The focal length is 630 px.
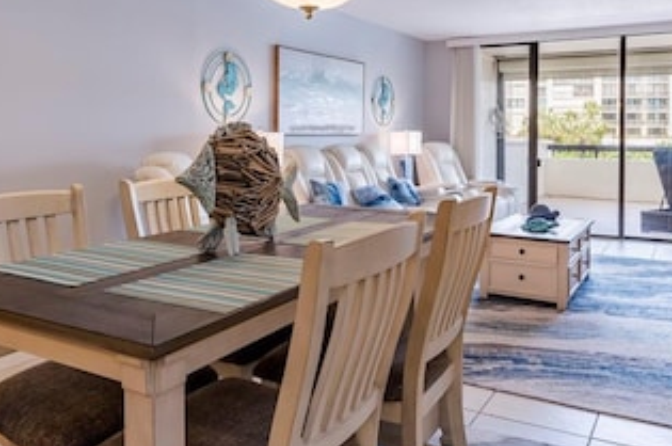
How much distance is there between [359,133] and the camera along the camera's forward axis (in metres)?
6.27

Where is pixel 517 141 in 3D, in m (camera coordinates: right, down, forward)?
(2.14, -0.98, 7.38)

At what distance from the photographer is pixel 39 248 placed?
193 cm

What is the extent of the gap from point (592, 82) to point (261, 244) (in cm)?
600

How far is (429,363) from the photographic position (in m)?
1.87

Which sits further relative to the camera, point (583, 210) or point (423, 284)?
point (583, 210)

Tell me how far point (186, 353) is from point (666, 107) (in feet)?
22.2

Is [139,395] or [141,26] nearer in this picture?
[139,395]

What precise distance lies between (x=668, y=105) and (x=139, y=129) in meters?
5.52

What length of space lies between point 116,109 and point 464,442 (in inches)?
104

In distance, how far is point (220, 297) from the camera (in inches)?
53.8

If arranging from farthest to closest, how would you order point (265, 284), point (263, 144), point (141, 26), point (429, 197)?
point (429, 197), point (141, 26), point (263, 144), point (265, 284)

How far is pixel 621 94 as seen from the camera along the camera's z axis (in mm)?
6651

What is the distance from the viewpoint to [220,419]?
1419 millimetres

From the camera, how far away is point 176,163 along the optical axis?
3.69 m

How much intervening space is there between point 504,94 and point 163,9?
4719mm

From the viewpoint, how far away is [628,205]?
23.6 ft

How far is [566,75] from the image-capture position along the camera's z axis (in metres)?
6.95

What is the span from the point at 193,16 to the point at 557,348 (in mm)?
3009

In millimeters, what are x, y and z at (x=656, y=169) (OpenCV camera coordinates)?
(3462, -603, 6825)

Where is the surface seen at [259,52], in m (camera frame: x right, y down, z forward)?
(-0.59, -1.33, 4.71)

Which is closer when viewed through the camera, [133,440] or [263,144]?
[133,440]

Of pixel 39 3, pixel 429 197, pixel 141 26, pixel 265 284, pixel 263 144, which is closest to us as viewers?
pixel 265 284
